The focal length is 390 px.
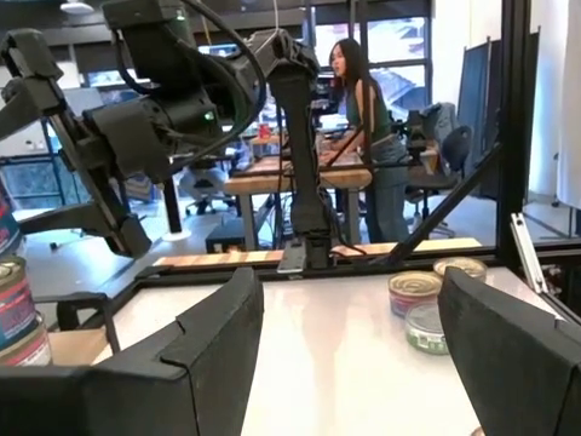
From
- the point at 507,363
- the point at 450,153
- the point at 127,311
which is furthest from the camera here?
the point at 450,153

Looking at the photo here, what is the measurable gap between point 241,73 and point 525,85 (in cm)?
52.8

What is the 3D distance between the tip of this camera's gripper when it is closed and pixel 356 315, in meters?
0.533

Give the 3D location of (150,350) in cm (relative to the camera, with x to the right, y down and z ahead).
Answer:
(-2.3, 2.1, 6.4)

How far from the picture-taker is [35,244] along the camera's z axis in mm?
4336

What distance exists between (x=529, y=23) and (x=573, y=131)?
2.774 meters

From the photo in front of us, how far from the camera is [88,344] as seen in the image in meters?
0.326

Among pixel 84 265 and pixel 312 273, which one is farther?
pixel 84 265

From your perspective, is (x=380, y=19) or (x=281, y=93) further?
(x=380, y=19)

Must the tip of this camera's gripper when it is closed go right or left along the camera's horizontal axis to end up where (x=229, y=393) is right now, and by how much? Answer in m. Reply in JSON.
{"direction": "left", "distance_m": 0.029}

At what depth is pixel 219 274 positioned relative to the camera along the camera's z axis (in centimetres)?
81.1

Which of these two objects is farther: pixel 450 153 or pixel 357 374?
pixel 450 153

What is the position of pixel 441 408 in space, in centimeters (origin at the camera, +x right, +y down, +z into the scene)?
(16.2, 20.5, 40.7)

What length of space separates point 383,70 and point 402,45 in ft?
1.126

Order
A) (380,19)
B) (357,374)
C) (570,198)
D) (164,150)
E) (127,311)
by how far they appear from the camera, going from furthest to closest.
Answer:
(380,19) > (570,198) > (127,311) > (357,374) > (164,150)

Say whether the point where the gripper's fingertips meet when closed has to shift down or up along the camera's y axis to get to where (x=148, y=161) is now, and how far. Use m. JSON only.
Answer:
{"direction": "up", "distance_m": 0.062}

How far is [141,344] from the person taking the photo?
6.7 centimetres

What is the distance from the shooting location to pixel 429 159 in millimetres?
2526

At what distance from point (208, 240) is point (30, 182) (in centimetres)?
329.8

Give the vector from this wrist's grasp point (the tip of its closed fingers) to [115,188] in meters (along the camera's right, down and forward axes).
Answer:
(-0.159, -0.044, 0.220)

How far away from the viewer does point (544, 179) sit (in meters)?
3.238

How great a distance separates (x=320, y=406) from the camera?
0.434 m

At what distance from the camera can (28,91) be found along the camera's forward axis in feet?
0.918

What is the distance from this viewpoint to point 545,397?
61 mm

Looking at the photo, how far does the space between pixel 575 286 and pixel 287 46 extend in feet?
2.251

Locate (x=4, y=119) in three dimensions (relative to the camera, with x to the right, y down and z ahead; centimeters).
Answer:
(-19.8, -6.8, 28.3)

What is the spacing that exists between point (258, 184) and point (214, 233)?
618 millimetres
